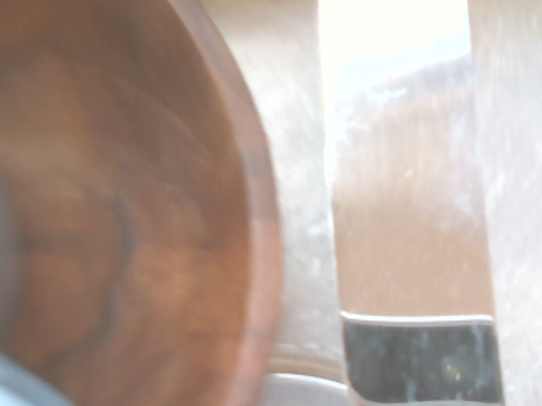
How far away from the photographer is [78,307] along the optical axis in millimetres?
244

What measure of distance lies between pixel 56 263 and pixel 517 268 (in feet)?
0.407

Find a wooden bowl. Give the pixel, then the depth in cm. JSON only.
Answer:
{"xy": [139, 224], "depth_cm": 24.2}

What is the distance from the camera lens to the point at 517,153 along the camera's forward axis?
26.4 centimetres

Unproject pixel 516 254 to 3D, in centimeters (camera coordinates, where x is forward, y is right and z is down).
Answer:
(26.0, 6.7, 1.4)

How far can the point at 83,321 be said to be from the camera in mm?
244

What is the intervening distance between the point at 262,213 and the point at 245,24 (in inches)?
3.58

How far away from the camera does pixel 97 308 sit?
243 mm

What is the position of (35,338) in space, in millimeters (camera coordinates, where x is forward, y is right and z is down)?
(243, -61, 35)

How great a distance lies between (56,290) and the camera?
246mm

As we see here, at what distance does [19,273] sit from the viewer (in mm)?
244

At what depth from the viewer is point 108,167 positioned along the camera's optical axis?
0.802 feet

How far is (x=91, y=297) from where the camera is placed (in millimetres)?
244

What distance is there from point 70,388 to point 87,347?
1.1 centimetres
